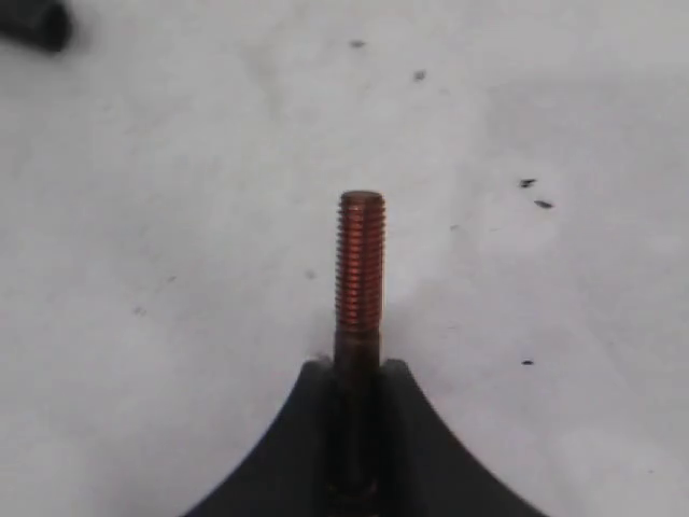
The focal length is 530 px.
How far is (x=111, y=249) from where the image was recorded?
0.18 metres

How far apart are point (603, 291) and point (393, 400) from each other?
14.2 centimetres

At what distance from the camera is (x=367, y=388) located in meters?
0.10

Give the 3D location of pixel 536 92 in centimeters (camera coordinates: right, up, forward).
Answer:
(6.3, 4.8, 17.8)

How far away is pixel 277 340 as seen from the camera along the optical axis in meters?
0.20

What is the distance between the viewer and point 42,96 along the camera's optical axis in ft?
0.55

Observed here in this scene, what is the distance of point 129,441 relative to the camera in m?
0.20

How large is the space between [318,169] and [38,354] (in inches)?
4.77

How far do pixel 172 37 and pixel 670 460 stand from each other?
25.3 centimetres

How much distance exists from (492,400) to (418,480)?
0.507 feet

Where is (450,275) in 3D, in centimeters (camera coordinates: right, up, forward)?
(3.8, -1.5, 19.4)

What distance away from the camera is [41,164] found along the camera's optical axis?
0.17 meters

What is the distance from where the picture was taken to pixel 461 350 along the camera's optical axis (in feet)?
0.67

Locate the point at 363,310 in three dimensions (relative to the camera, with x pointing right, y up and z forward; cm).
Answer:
(0.3, -1.5, 10.3)

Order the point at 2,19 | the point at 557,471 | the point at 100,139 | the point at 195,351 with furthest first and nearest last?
the point at 557,471
the point at 195,351
the point at 100,139
the point at 2,19

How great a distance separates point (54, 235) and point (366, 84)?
0.382ft

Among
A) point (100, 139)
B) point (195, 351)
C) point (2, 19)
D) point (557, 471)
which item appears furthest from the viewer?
point (557, 471)

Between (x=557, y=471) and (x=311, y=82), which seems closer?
(x=311, y=82)

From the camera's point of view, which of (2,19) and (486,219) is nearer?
(2,19)

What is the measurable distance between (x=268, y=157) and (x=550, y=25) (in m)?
0.10

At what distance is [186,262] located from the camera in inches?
7.32

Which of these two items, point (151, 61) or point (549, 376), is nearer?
point (151, 61)

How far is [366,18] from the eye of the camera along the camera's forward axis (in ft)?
0.55
